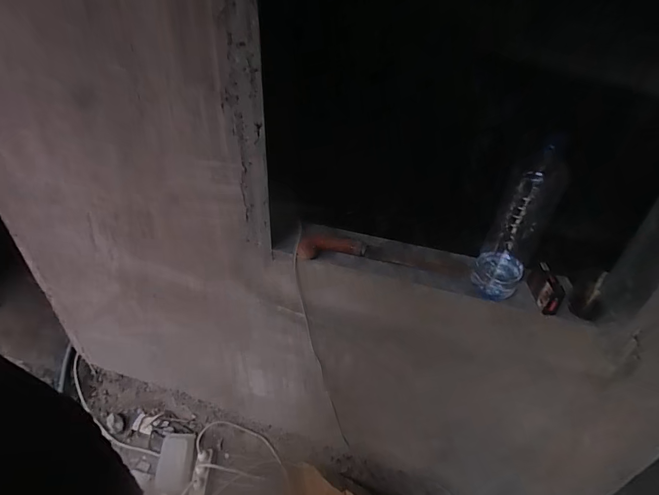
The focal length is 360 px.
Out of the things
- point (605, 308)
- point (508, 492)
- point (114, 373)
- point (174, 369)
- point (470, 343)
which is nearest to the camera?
point (605, 308)

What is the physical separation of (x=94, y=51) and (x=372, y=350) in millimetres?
864

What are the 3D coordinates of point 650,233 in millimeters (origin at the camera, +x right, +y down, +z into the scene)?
(575, -26, 651)

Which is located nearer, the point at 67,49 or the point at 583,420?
the point at 67,49

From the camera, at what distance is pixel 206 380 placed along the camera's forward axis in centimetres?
125.1

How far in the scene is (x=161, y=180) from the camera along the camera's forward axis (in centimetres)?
80.0

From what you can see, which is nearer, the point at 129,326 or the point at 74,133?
the point at 74,133

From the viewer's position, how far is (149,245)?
3.099 ft

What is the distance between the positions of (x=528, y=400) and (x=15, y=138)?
1.383 metres

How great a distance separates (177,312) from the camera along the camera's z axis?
1.051 meters

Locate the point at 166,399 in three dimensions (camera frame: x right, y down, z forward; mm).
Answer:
(-642, 597, 1432)

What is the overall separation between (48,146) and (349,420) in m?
1.092

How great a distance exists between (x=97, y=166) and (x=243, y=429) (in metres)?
1.058

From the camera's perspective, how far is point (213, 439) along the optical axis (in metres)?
1.390

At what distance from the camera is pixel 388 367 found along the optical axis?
0.925m

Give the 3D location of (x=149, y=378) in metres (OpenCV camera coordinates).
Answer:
(-0.684, 0.498, 1.384)

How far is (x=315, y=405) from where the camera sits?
1109 mm

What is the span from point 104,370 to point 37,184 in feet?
2.696

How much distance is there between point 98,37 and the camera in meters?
0.662

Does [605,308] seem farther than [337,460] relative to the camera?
No

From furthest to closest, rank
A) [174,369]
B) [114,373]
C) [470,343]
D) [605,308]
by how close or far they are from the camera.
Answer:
[114,373]
[174,369]
[470,343]
[605,308]

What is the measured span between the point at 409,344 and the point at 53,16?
98.7cm

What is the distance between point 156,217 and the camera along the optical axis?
87.2cm
